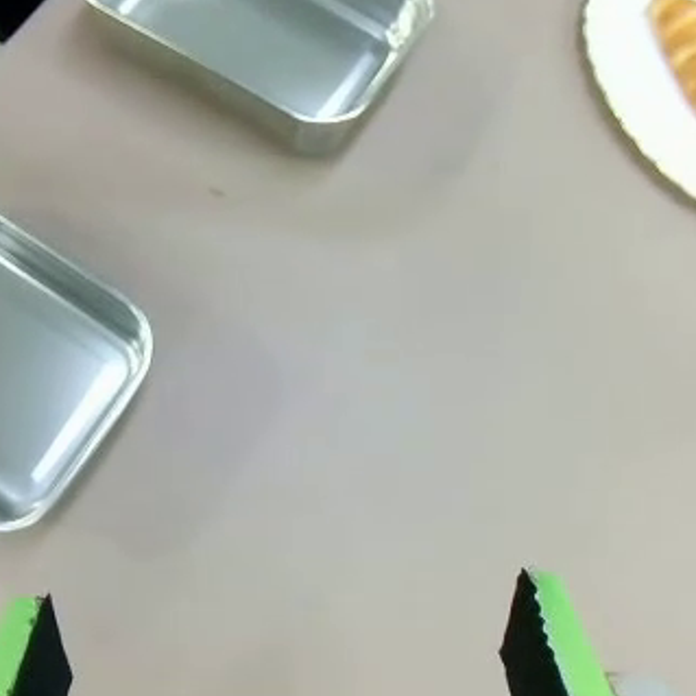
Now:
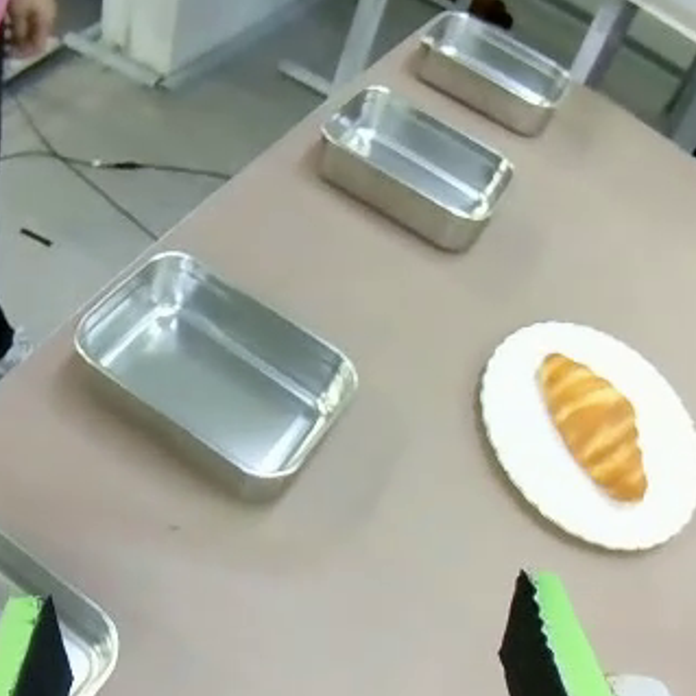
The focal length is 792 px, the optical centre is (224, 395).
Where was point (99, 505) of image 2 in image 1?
[130, 174]
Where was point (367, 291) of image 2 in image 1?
out of view
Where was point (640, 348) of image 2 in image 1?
out of view
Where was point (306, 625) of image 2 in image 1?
[386, 300]
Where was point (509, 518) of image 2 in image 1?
[622, 175]
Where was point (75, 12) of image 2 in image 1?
out of view
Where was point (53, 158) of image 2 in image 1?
out of view
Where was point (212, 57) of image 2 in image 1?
out of view
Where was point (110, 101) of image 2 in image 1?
out of view
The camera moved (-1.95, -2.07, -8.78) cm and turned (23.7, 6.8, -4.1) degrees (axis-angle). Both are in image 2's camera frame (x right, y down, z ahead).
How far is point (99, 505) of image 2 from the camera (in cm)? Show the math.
Same point in image 1: (130, 174)
Lens distortion: too large to triangulate
Depth by eye ≈ 53.1 cm
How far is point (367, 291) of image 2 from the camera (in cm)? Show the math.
Same point in image 1: out of view, so can't triangulate
Depth by eye ≈ 68.3 cm
